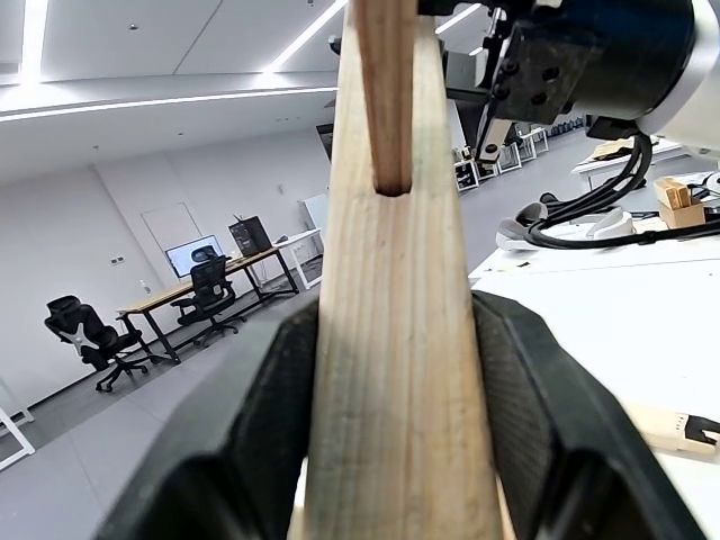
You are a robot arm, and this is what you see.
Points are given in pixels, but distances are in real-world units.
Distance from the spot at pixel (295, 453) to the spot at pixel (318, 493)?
9 millimetres

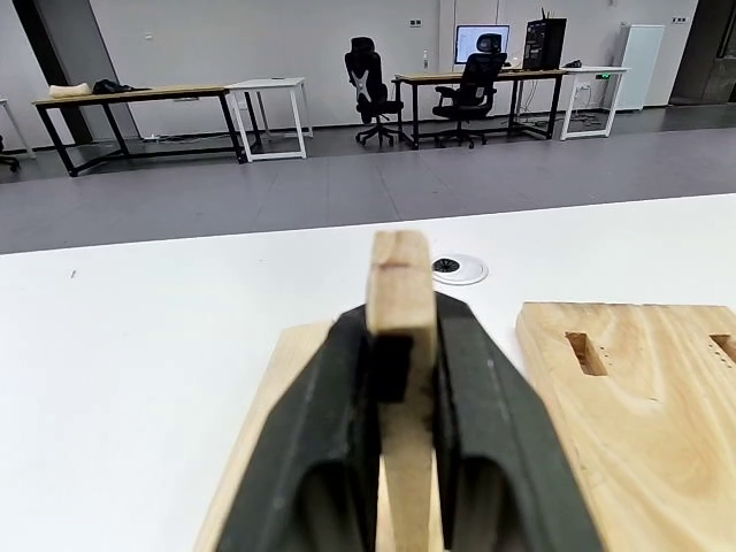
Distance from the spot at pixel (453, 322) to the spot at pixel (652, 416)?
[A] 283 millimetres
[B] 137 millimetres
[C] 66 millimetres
B

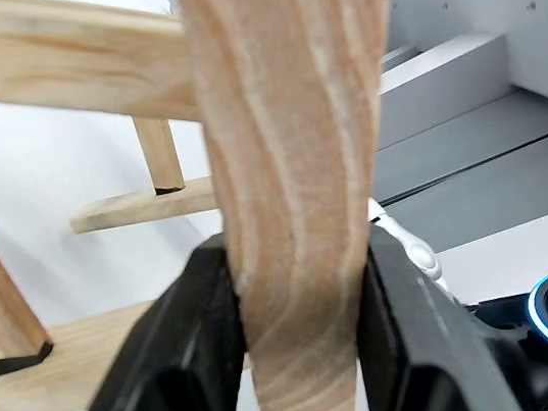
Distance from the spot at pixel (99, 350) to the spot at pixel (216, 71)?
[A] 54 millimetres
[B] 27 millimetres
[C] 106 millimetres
C

